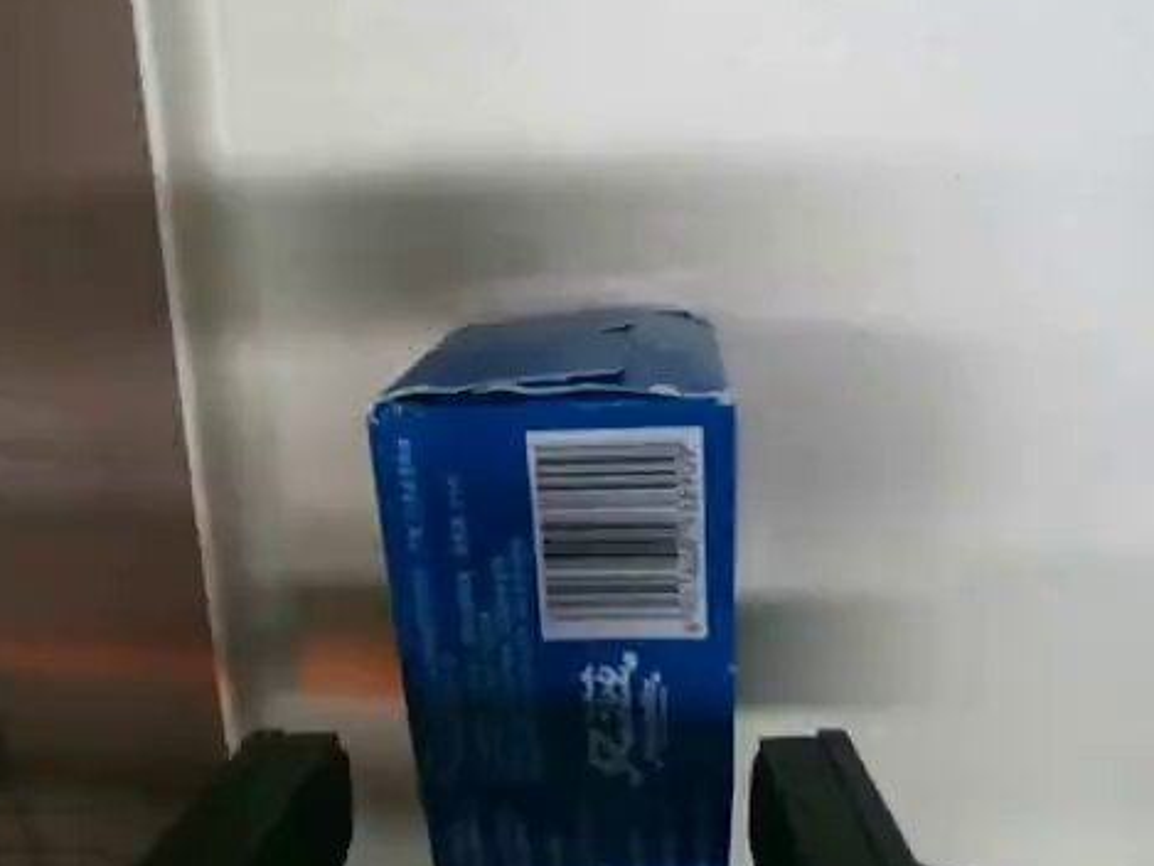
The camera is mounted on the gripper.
Set the gripper width for the white barcode label at pixel (618, 537): how wide is it? Report lengths in centimeters.
Answer:
2.5 cm.
depth of the white barcode label at pixel (618, 537)
[A] 27.6 cm
[B] 3.7 cm
[C] 14.1 cm
[D] 7.2 cm
Answer:
[C] 14.1 cm
